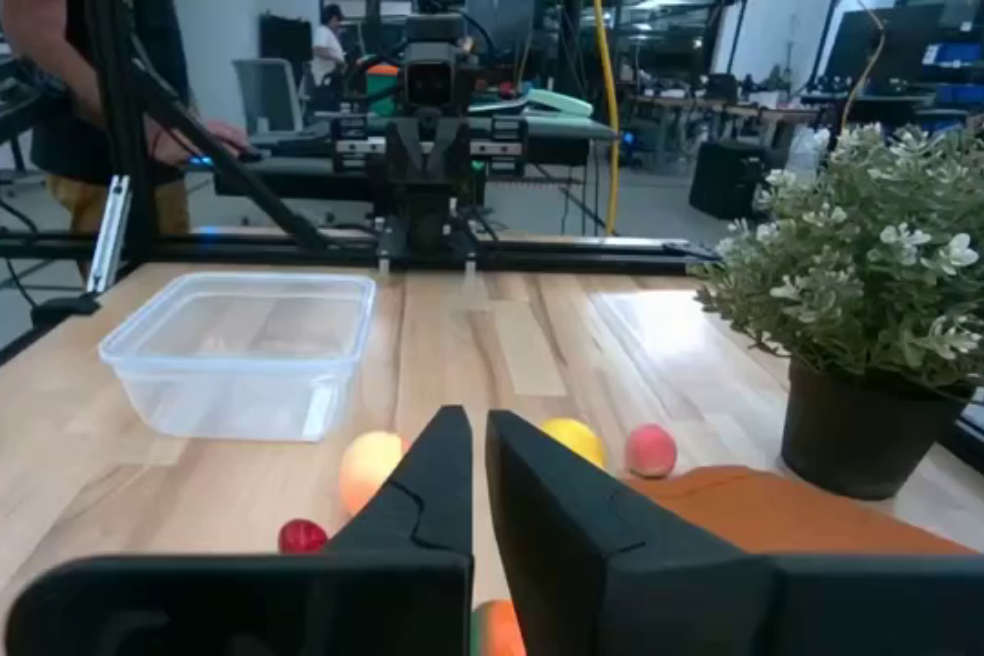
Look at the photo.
Asked to hand over the right-hand one of the two as seen in the picture, which would you give, the plant or the peach-pink ball? The plant
Of the two sideways gaps around the plant, is the gap to the left border the smaller one? No
Should someone behind the camera, looking the same way, grab the peach-pink ball with their left or right hand to avoid reaching across their body? Right
If a horizontal line sweeps down the photo from its top edge, which would it touch first, the plant or the peach-pink ball? The plant
If paint floods the photo upward from the bottom, does the plant stay clear of it longer than the peach-pink ball? Yes
